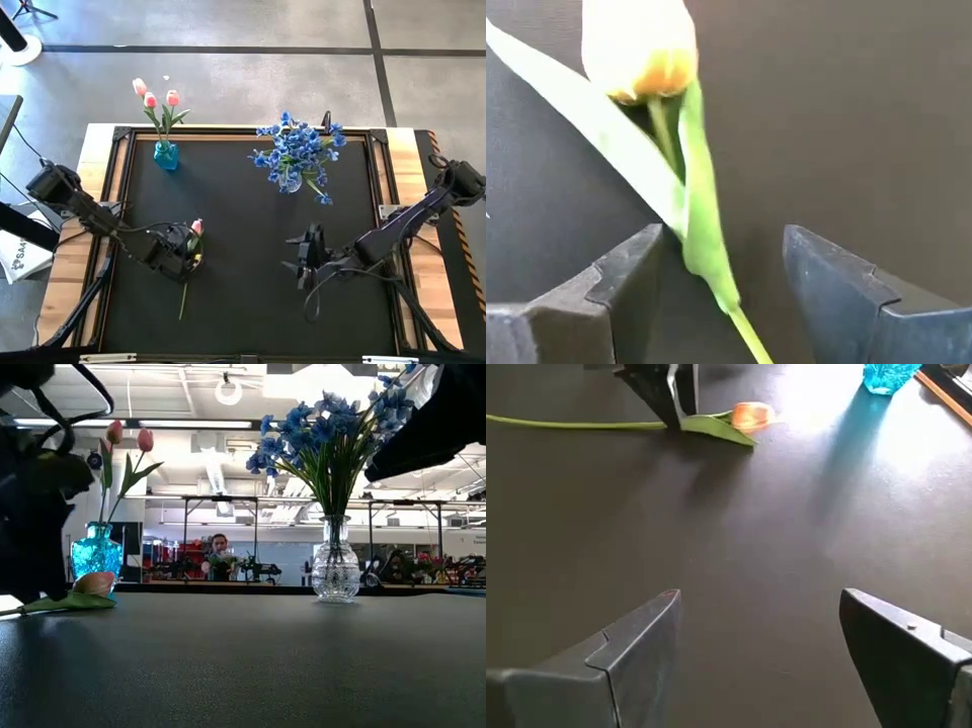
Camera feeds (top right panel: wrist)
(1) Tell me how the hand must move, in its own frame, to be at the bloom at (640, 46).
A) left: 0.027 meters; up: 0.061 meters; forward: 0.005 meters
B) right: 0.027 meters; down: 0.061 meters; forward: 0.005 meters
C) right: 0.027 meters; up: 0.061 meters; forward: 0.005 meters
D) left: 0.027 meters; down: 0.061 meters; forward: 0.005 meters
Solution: A) left: 0.027 meters; up: 0.061 meters; forward: 0.005 meters
